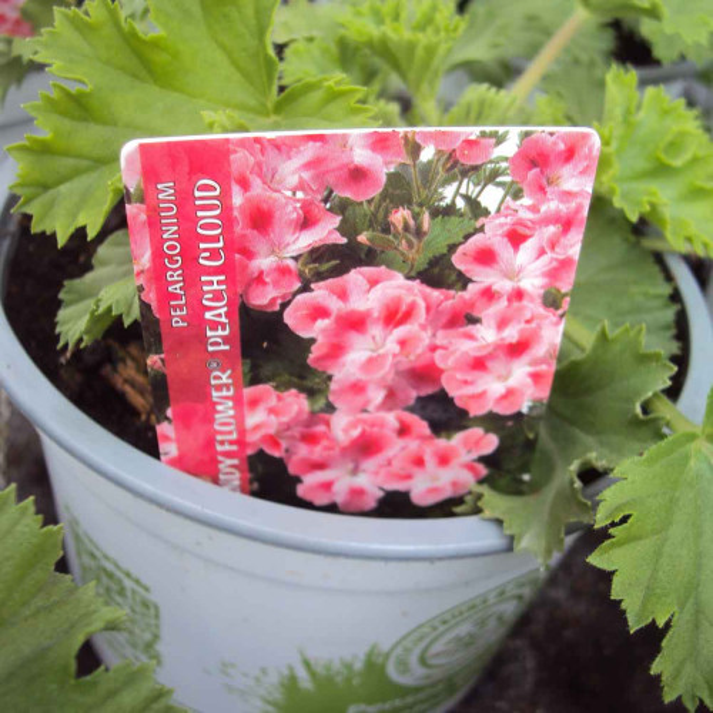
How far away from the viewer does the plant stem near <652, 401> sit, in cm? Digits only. 26.6
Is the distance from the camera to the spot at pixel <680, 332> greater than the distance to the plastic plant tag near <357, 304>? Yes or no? yes
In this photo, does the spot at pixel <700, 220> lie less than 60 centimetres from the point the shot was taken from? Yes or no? yes
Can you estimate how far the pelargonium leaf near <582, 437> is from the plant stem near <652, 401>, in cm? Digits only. 1.4
